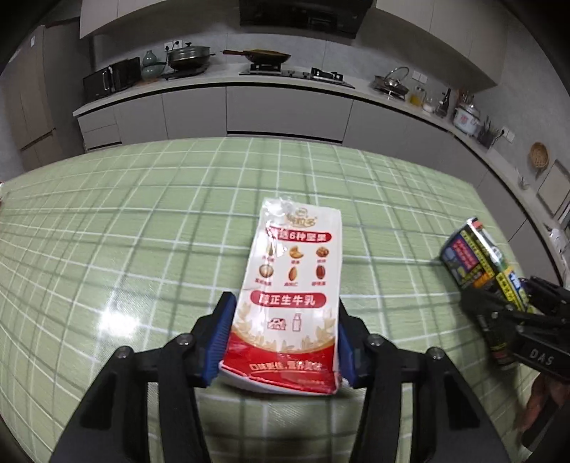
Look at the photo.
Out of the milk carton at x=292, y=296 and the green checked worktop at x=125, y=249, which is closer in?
milk carton

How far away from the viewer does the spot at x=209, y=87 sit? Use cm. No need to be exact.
102

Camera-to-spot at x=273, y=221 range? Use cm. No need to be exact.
13

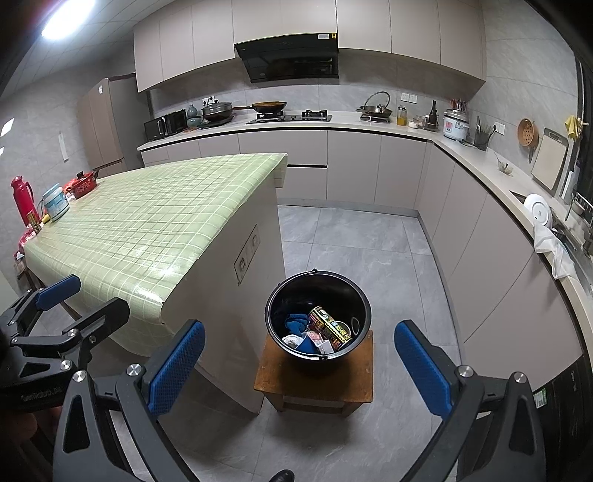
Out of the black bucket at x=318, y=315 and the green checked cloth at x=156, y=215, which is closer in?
green checked cloth

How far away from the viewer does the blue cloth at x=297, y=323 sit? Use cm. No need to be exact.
61

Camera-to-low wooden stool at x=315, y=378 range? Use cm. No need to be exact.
61

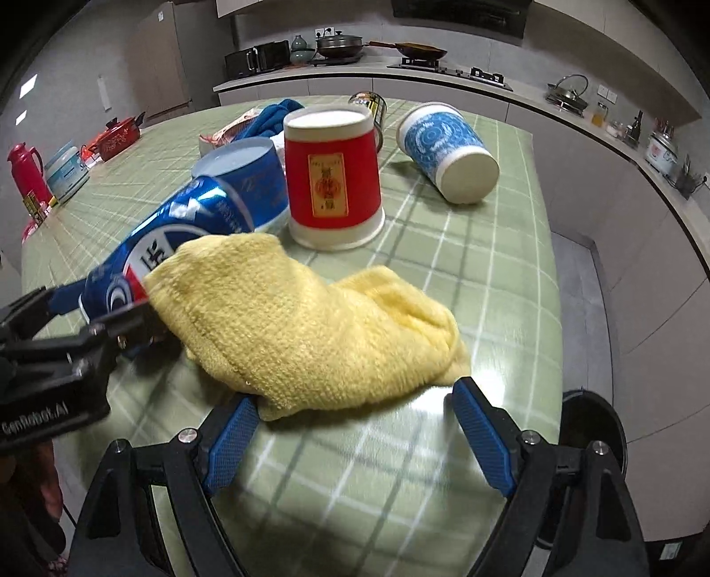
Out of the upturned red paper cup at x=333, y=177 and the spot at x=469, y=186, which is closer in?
upturned red paper cup at x=333, y=177

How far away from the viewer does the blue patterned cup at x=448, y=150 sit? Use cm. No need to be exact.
17

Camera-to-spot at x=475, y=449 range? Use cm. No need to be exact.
8

